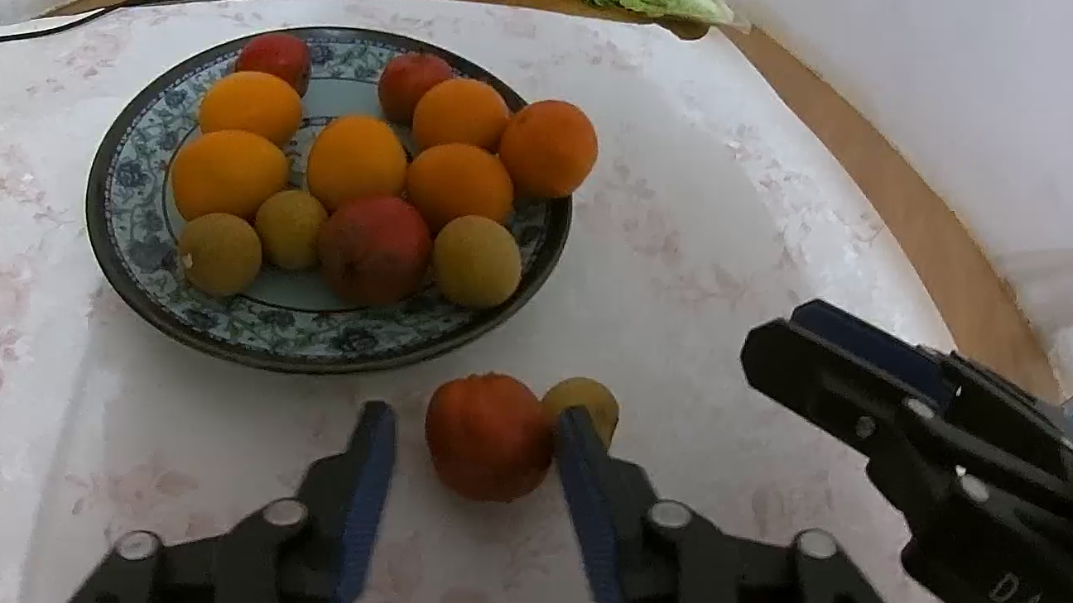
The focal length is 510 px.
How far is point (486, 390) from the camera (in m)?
0.117
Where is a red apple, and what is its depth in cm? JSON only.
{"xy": [283, 55], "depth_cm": 17.2}
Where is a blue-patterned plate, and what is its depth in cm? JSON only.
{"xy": [287, 323], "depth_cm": 13.8}
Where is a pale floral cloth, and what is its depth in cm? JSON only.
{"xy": [738, 197], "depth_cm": 24.2}
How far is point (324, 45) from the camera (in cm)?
21.3
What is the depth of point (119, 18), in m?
0.229
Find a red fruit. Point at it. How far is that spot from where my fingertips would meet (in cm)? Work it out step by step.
Where the fingertips would meet: at (469, 418), depth ≈ 13.1 cm
Red fruit: at (375, 246), depth ≈ 13.2 cm
Ahead = object depth − fingertip depth = 13.2 − 13.1 = 0.1 cm
Right of the fingertips ≈ -2.5 cm
Down from the fingertips ≈ -4.5 cm
Straight-line distance = √(ahead² + right² + down²) = √(0.1² + (-2.5)² + (-4.5)²) = 5.1 cm
